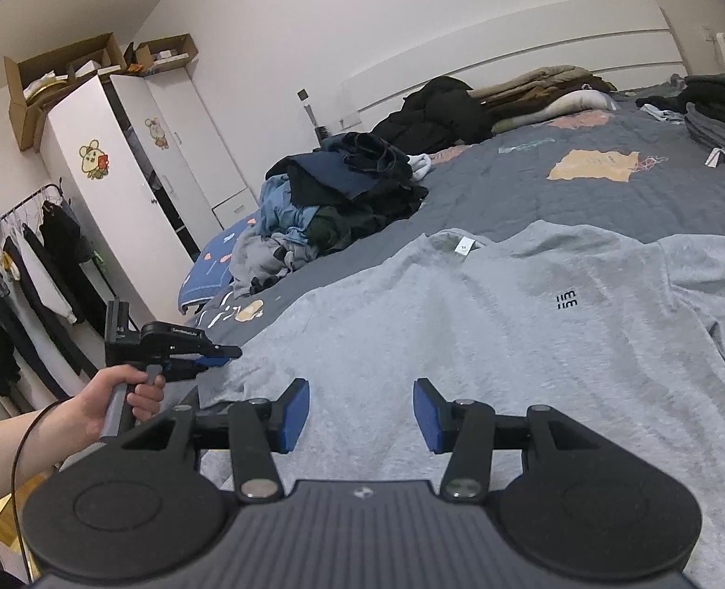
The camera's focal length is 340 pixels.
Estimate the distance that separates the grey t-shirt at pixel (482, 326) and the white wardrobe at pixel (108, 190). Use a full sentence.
The estimated distance from the white wardrobe at pixel (108, 190) to the grey t-shirt at pixel (482, 326) is 2.029 metres.
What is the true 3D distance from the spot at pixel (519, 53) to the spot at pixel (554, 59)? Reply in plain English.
Straight-line distance, the spot at pixel (519, 53) to the spot at pixel (554, 59): 0.157 metres.
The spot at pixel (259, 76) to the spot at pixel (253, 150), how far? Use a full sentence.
Measured point to point, the spot at pixel (259, 76) and the spot at pixel (253, 150) are 0.556 metres apart.
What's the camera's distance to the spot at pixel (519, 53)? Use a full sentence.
The z-distance from the camera to the spot at pixel (519, 53) is 1.144 metres.
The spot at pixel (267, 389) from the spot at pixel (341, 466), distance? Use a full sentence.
The actual distance between the spot at pixel (267, 389) and the spot at pixel (341, 466) is close to 0.150 metres.
